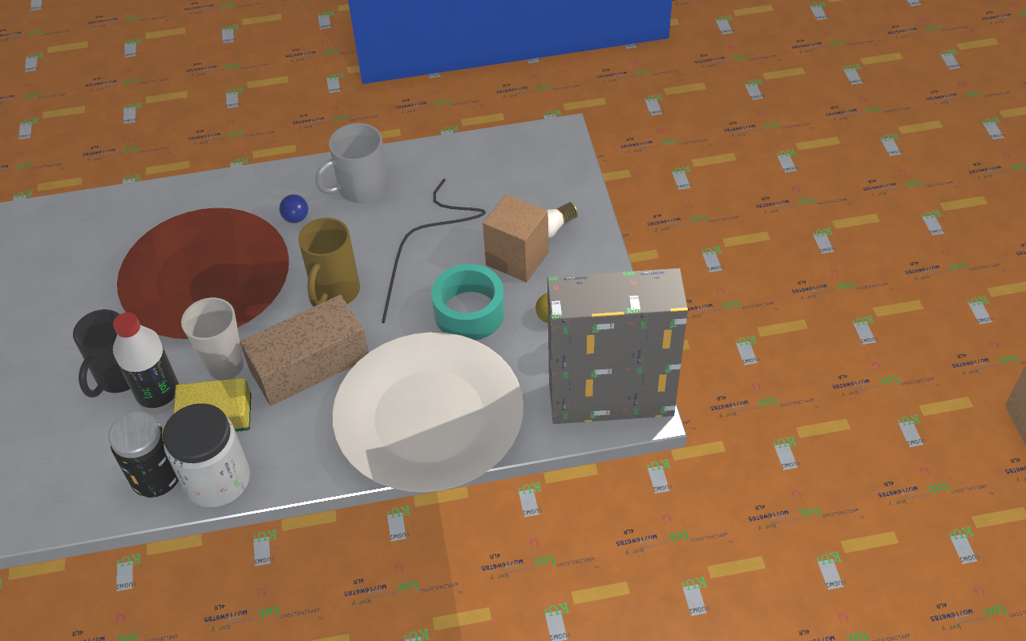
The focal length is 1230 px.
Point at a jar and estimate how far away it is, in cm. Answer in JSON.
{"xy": [206, 455], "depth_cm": 145.9}
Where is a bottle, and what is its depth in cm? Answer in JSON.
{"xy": [144, 364], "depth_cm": 155.5}
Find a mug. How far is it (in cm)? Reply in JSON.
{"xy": [331, 266], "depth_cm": 167.1}
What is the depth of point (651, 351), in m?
1.491
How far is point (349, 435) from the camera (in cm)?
158.8
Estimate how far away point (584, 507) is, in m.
2.561
